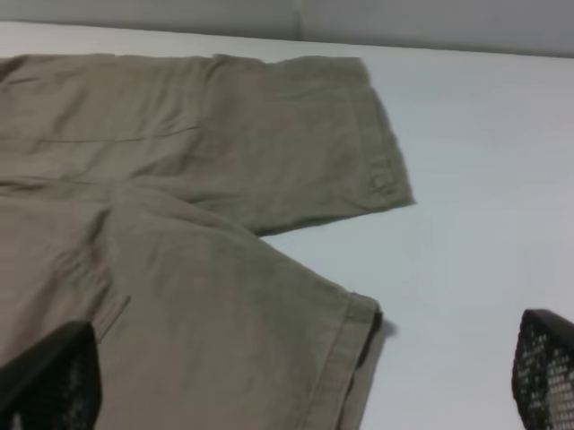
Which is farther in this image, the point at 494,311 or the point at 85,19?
the point at 85,19

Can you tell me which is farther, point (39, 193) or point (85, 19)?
point (85, 19)

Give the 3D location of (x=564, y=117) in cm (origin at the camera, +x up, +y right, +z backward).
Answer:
(10.6, 29.3, -57.2)

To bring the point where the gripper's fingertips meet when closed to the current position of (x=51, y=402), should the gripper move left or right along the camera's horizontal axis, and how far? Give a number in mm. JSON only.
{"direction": "left", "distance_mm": 46}

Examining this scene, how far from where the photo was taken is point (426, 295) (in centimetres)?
42.8

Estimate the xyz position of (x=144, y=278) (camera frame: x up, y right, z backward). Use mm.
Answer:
(-47, -110, -425)

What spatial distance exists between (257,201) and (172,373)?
16.8 centimetres

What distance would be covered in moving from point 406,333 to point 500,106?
310mm

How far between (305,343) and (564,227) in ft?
0.832

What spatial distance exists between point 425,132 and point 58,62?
411 millimetres

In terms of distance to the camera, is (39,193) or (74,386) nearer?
(74,386)

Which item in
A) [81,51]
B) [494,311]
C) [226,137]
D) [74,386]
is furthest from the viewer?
[81,51]

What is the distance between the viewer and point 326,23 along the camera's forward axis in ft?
2.171

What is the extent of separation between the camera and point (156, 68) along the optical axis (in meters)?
0.597

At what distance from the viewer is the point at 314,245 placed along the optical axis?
462 mm

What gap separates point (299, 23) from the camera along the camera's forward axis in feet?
2.186

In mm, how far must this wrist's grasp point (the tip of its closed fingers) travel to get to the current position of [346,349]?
284

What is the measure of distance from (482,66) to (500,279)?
308mm

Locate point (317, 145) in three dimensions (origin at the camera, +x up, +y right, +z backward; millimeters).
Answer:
(72, 32, -529)

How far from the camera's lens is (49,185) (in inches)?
18.91

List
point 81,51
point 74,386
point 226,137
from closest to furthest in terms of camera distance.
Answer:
point 74,386 < point 226,137 < point 81,51

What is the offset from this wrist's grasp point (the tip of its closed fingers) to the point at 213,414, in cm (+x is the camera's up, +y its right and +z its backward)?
(-10.0, -5.2, -24.3)

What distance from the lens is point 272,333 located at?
398 mm

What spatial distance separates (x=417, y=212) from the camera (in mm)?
487

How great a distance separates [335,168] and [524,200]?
0.172 metres

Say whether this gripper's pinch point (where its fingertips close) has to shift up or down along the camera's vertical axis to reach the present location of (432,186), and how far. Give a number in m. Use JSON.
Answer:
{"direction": "up", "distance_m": 0.060}

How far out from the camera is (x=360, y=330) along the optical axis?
40.0 cm
